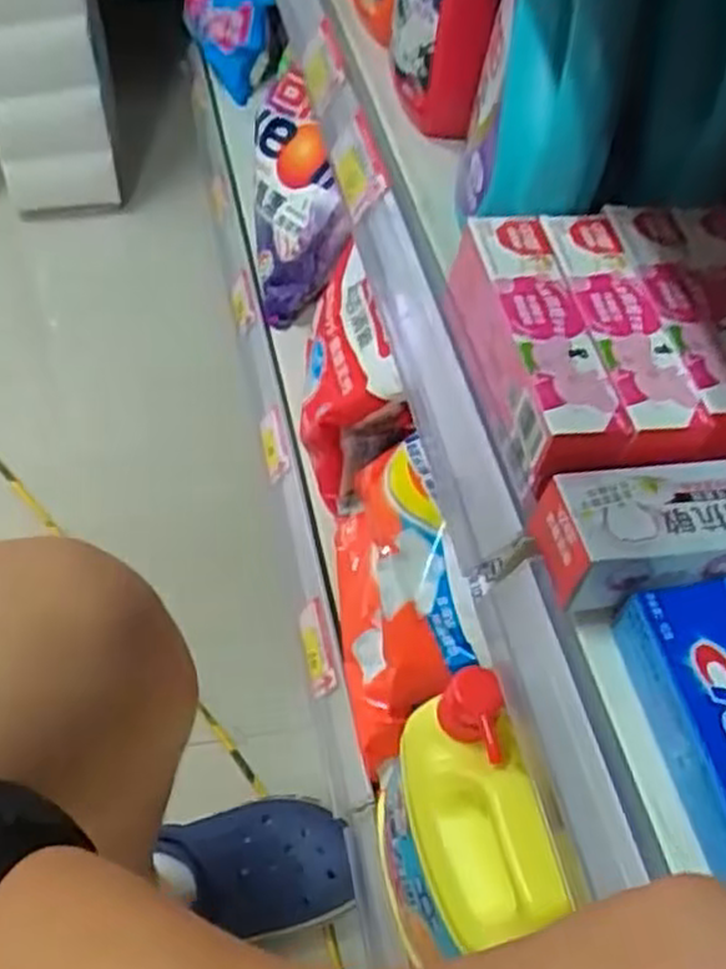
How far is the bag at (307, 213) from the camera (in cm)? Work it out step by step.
Opposite edges: (289, 64), (287, 329)
Real size ≈ 28.3 cm
Size in pixels = √((289 - 287)² + (329 - 64)²) = 265 px
Focal length ≈ 870 px
Distance = focal length · real size / size in pixels = 870 · 28.3 / 265 = 92.9 cm
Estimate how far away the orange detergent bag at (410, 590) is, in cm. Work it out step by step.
Opposite edges: (417, 438), (375, 783)
Real size ≈ 27.1 cm
Size in pixels = √((417 - 375)² + (783 - 438)²) = 348 px
Distance = focal length · real size / size in pixels = 870 · 27.1 / 348 = 67.8 cm
